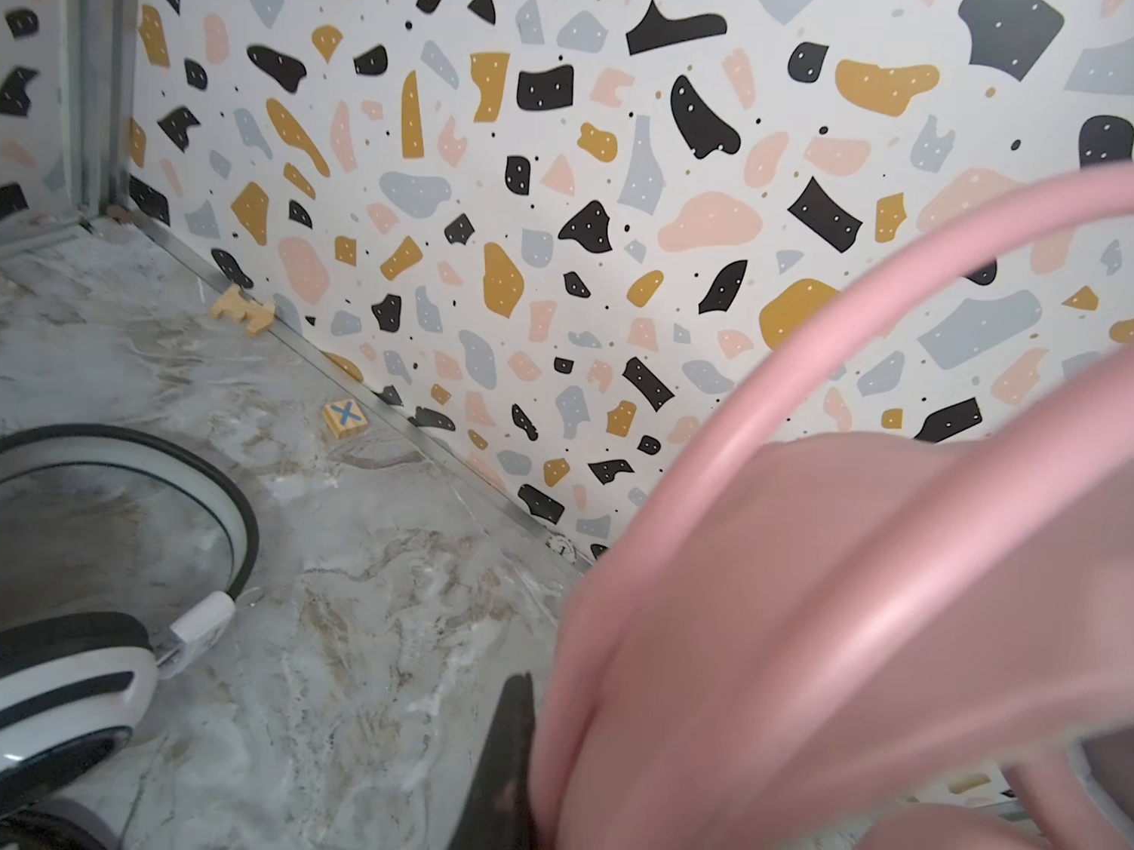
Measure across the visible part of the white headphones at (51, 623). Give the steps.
Physical size ≈ 19.6 cm
Edge pixels: (51, 426), (51, 791)
Apparent size = 791 - 426 = 365 px
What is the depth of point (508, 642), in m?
0.463
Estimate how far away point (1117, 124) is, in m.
0.303
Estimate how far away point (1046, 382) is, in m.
0.382
